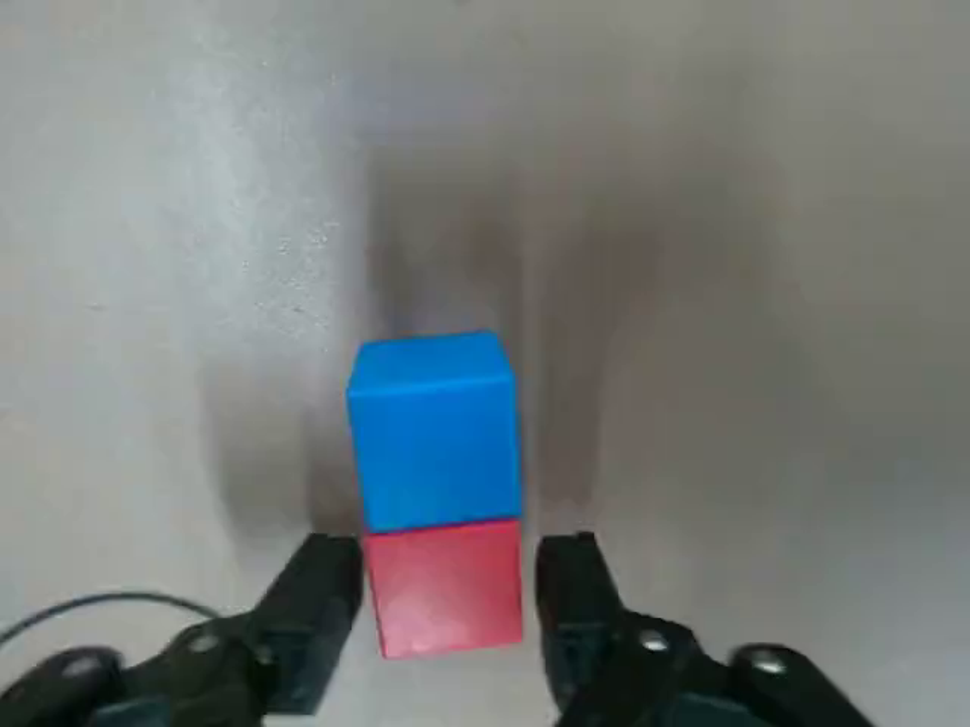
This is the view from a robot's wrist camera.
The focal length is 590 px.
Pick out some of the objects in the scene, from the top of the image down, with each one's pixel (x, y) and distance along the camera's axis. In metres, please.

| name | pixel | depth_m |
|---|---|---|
| blue cube | [434, 420] | 0.123 |
| red cube | [435, 589] | 0.133 |

